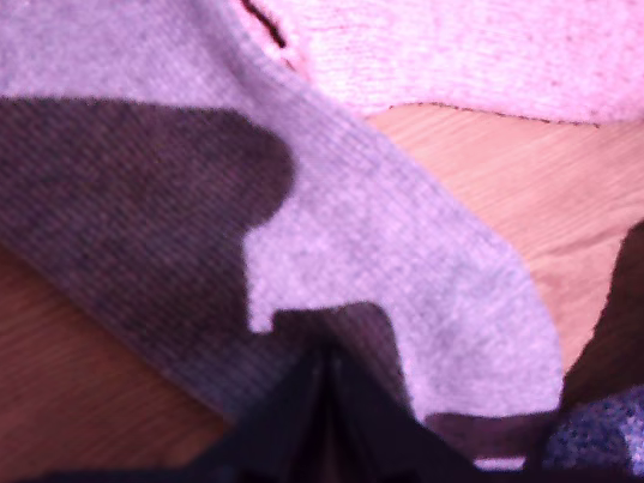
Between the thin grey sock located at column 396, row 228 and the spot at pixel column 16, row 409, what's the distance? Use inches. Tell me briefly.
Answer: 3.7 in or so.
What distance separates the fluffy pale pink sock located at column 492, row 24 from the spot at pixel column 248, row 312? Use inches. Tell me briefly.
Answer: Around 4.1 in, point to point.
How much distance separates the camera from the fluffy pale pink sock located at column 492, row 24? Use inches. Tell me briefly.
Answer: Maybe 6.0 in.
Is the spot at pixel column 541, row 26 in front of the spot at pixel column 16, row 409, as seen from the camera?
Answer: no
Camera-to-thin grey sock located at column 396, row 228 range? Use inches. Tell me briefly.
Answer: Maybe 5.2 in.
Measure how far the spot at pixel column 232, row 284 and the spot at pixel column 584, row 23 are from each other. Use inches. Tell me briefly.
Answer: Approximately 4.9 in.
